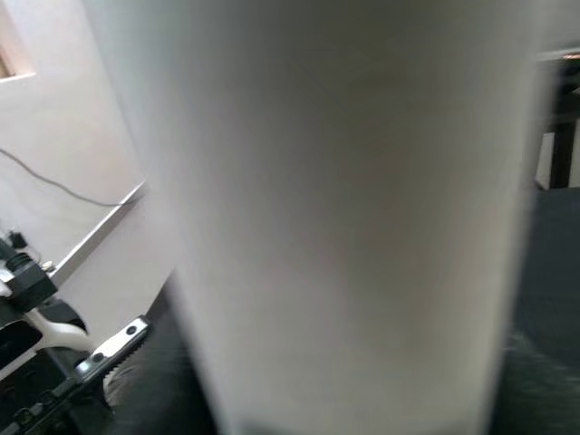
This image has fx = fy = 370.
- Camera-to-leg at (344, 208) range? Reply in plain English.
- 1.8 inches, roughly.
- Depth to the spot at pixel (412, 413), please. Reply in plain English.
- About 2.5 inches from the camera.
- How far is the leg at (344, 208) located from the spot at pixel (263, 359)? Reply in plain English.
- Just about 1.2 inches.
- I wonder if the spot at pixel (275, 418) is further away from the camera than the spot at pixel (465, 162). Reply YES or NO.
- YES.
- If I'm looking through this camera, how far away is the spot at pixel (263, 359)? Reply in plain English.
- I'd say 2.4 inches.
